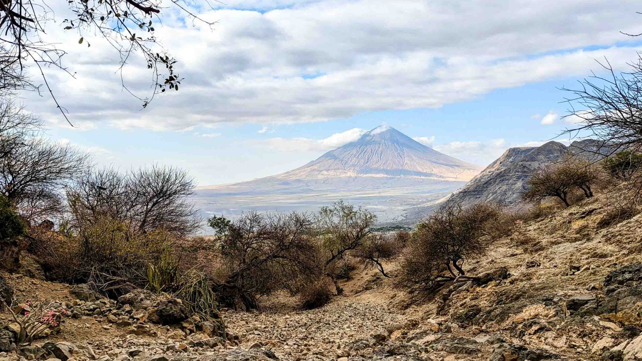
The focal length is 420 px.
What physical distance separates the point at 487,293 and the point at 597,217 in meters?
7.24

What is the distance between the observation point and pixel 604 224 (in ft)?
45.6

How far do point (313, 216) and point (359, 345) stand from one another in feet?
58.7

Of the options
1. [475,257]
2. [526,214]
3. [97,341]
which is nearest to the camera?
[97,341]

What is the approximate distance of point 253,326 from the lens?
10.3 metres

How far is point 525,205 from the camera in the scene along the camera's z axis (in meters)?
33.3

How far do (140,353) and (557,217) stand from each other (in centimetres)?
1923

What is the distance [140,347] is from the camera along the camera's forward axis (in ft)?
19.5

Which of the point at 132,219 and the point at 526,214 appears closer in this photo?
the point at 132,219

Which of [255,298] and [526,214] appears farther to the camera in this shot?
[526,214]

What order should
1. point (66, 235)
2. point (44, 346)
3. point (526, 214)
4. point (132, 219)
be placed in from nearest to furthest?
point (44, 346)
point (66, 235)
point (132, 219)
point (526, 214)

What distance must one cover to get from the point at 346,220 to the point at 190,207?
10.2 metres

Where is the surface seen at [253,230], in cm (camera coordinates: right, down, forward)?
(-257, 190, 1600)

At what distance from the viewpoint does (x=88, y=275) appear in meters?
10.3

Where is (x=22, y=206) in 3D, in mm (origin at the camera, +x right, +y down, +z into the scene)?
(-11650, 1018, 16692)

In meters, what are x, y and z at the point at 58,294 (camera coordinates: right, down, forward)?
(-5.37, 2.33, 8.71)

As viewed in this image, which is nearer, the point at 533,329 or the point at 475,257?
the point at 533,329

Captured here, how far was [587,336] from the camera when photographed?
5974 millimetres

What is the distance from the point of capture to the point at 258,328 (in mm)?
10117

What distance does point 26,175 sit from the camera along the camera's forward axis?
19.9 metres

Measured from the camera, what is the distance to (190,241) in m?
26.6

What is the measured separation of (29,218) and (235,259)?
634 cm

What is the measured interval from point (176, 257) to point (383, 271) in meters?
12.9
